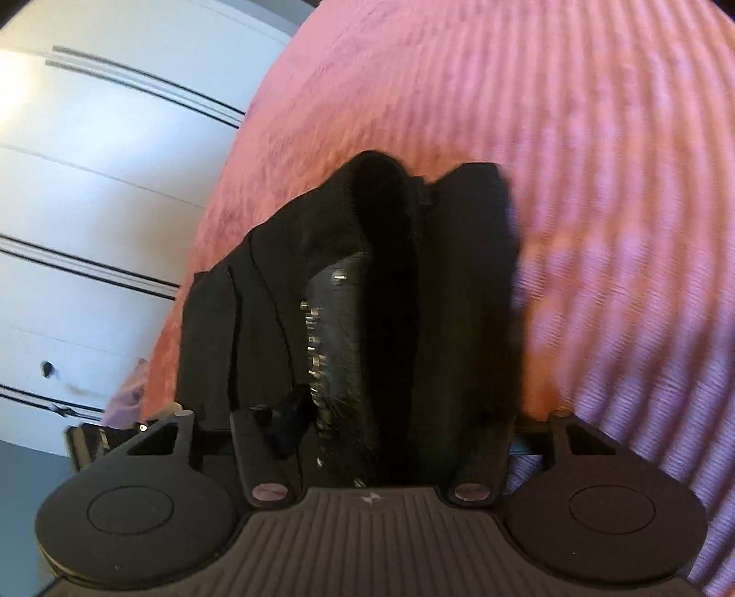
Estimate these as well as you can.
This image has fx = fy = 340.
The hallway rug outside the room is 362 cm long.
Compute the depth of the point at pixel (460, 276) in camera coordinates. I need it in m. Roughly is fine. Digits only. 0.11
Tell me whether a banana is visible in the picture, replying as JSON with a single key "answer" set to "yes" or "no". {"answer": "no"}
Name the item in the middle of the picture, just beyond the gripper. It is a piece of folded black fabric, probably a garment.
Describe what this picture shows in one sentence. A dark folded cloth item lies on a ribbed pinkish-orange cover in front of a black gripper, with white panels resembling drawers or cabinets at the left.
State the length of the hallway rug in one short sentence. The hallway rug is 362 cm long.
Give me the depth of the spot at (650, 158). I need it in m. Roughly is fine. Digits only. 0.08
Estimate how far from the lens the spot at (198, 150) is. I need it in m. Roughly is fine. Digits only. 1.17
